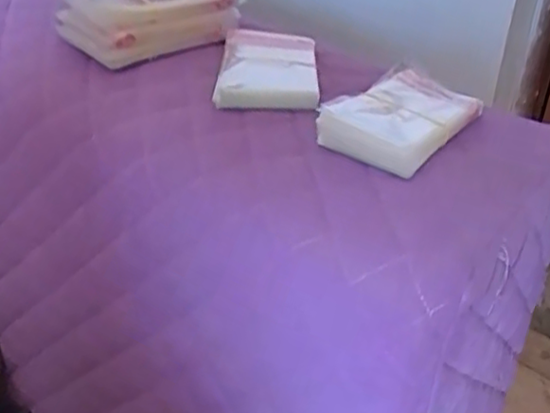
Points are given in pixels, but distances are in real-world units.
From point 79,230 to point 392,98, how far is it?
0.720 feet

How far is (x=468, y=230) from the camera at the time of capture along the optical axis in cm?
33.8

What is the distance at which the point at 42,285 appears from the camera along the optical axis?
0.512 metres

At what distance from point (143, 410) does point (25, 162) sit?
0.186m

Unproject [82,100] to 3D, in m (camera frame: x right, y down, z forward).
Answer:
(-0.124, -0.069, 0.472)

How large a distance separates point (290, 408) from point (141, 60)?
9.96 inches

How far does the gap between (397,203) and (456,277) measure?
5.9 cm

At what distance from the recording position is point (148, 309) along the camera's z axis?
1.455ft

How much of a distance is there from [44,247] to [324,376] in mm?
233

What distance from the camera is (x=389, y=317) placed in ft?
1.106

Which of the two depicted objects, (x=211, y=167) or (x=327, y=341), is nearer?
(x=327, y=341)

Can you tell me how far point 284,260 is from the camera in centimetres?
36.4

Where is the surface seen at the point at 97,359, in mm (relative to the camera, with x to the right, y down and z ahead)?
(-120, 105, 495)

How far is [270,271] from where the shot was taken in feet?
1.209

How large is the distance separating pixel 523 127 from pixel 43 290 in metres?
0.353

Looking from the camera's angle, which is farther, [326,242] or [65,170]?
[65,170]

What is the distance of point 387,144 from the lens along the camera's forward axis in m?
0.371

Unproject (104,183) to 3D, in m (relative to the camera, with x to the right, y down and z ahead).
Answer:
(-0.105, -0.014, 0.449)

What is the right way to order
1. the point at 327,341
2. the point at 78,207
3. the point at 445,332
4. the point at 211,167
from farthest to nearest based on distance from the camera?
the point at 78,207
the point at 211,167
the point at 327,341
the point at 445,332

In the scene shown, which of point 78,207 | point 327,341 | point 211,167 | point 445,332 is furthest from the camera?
point 78,207

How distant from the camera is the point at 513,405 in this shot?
1.178 metres

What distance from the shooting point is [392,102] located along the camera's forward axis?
1.373ft

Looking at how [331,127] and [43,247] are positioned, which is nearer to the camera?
[331,127]
